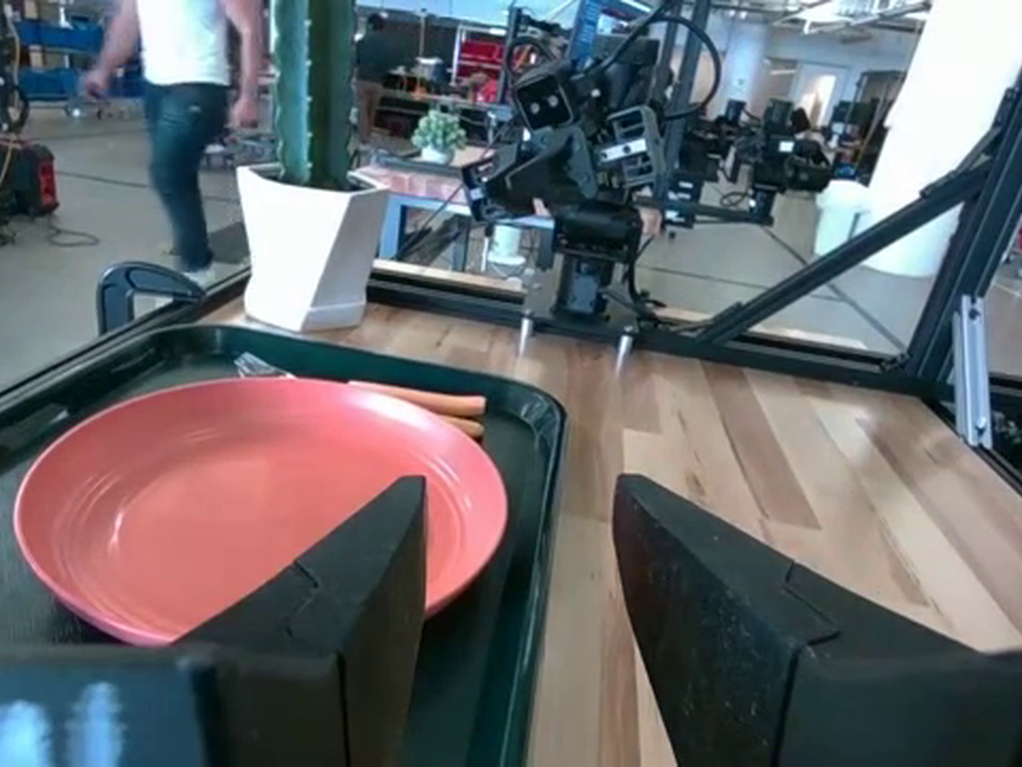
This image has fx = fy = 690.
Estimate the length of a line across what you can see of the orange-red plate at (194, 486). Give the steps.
Actual span: about 24.2 cm
Opposite edges: (18, 533), (498, 476)
Span in pixels = sqrt((498 - 18)^2 + (533 - 476)^2) = 483 px
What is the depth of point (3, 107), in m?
3.947
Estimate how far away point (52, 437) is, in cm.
44.6
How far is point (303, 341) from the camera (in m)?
0.593
